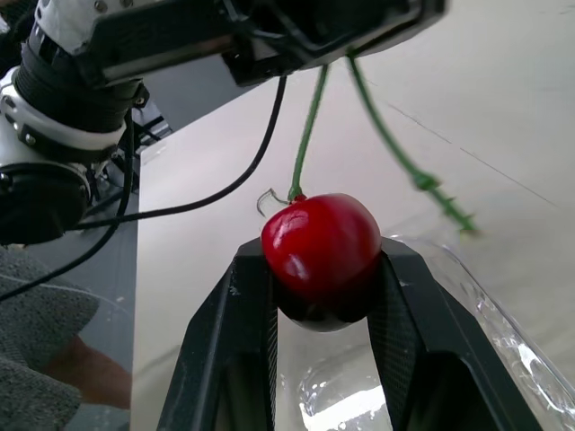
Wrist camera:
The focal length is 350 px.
[INFO] shiny red cherry (x, y): (321, 247)
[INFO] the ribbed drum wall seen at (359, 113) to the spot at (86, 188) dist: Not visible.
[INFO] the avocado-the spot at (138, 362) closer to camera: Not visible.
